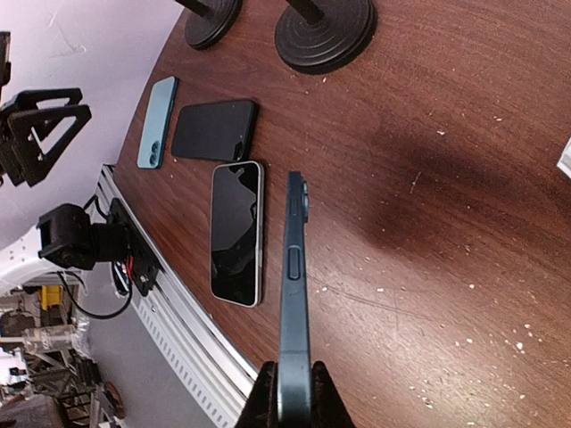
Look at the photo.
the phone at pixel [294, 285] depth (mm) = 89
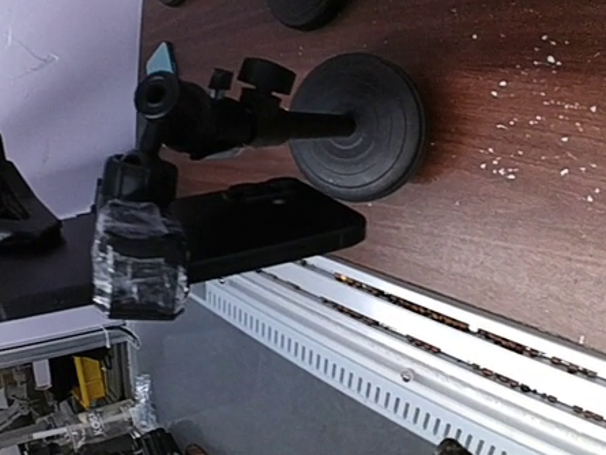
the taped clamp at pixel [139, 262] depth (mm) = 124
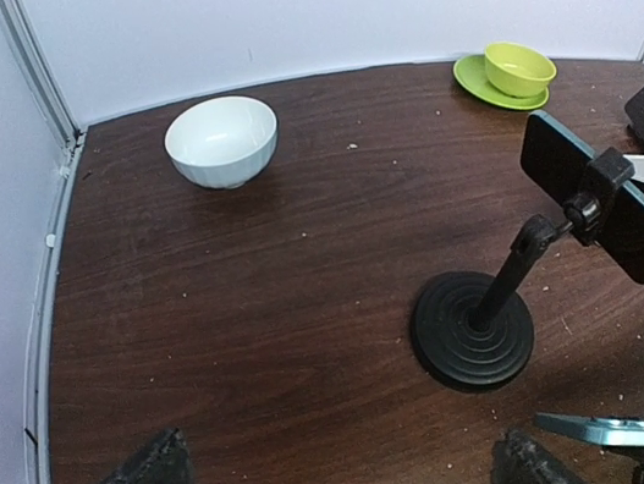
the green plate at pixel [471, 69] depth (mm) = 570
